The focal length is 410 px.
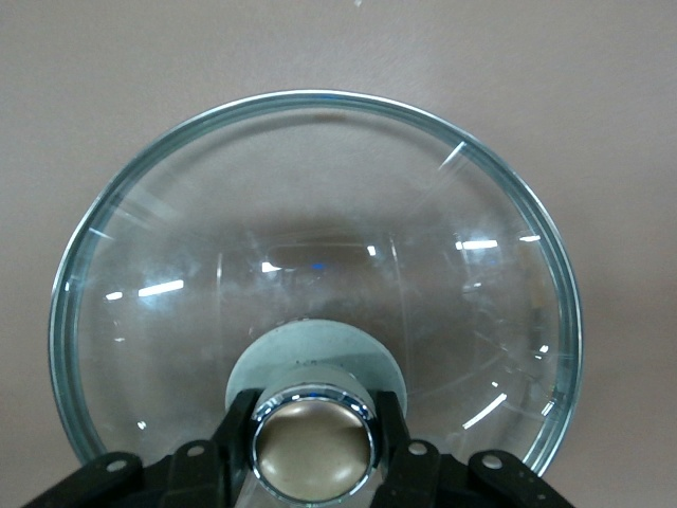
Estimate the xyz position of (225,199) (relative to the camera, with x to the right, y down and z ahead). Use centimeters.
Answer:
(-5.4, -2.8, 19.2)

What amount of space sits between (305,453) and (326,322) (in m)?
0.047

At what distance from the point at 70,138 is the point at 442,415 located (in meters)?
0.230

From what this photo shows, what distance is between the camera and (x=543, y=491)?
9.6 centimetres

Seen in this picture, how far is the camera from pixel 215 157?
18.7 centimetres

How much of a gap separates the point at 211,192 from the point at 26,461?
7.17 inches

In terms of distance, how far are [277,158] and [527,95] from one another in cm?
12.3

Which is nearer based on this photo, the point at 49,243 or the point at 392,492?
the point at 392,492

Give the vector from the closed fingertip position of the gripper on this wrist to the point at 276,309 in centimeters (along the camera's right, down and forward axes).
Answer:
(-2.2, -3.7, 3.8)

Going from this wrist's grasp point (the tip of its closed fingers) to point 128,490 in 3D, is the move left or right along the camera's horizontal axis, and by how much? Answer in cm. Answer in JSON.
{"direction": "left", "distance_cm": 4.4}

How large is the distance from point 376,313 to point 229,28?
0.150 meters

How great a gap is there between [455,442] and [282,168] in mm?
167

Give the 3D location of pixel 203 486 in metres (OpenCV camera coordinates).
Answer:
(-0.032, 0.052, 0.093)

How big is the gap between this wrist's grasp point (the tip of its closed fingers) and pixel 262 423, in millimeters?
39

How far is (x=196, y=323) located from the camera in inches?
7.99

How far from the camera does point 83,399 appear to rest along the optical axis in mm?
197

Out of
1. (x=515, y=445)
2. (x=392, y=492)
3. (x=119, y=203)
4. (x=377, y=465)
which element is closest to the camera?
(x=392, y=492)

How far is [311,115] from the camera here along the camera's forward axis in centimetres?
18.8

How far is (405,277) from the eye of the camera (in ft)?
0.667

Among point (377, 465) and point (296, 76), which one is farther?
point (296, 76)

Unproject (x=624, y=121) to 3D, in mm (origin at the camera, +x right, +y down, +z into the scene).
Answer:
(138, -67, 198)

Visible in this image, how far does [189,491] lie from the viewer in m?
0.091

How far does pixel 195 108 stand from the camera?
191 millimetres

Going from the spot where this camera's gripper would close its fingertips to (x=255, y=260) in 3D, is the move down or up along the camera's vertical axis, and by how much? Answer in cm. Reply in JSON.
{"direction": "up", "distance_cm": 6.1}

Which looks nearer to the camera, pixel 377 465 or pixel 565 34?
pixel 377 465

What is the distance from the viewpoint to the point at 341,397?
130mm

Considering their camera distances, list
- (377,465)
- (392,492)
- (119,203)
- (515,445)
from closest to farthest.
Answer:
(392,492), (377,465), (119,203), (515,445)
